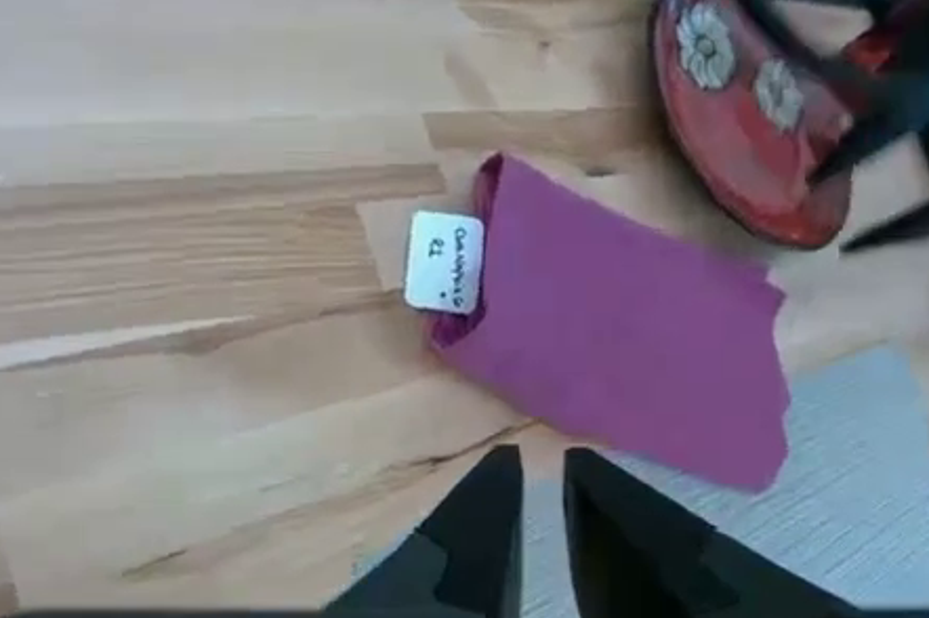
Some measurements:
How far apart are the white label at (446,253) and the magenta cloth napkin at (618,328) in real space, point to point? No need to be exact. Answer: 4 inches.
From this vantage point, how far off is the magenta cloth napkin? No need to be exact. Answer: 15 inches.
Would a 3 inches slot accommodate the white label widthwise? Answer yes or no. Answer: Yes.
